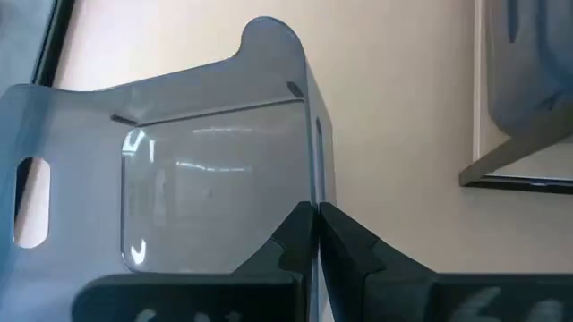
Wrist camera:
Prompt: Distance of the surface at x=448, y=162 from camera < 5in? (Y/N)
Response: N

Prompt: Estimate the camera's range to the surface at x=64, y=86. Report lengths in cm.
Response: 39.1cm

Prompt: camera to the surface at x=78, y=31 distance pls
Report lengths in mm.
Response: 402mm

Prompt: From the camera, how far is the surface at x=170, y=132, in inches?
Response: 10.3in

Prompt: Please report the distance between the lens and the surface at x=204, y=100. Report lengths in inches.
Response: 9.4in

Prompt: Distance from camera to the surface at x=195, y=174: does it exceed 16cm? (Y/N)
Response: Y

